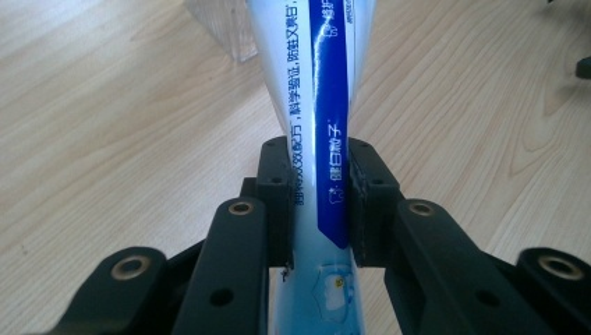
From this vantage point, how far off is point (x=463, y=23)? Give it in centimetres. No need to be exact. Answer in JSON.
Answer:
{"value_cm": 28}
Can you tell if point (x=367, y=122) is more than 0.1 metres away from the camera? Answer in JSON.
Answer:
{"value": true}
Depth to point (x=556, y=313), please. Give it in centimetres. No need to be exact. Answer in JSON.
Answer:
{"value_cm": 5}
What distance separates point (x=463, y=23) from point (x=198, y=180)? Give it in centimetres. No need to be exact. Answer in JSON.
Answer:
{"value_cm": 28}
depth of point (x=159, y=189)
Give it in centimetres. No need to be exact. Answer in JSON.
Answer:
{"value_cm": 20}
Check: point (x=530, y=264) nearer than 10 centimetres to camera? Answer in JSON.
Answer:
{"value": true}
